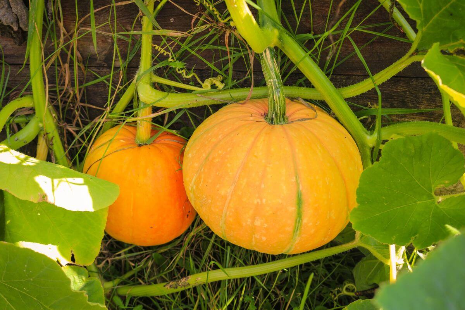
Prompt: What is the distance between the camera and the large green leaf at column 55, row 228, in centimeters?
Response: 87.1

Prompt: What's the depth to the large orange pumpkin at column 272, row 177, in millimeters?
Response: 798

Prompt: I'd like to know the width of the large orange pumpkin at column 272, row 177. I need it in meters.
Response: 0.244

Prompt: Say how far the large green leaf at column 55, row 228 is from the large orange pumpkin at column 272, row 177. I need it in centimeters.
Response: 33.8

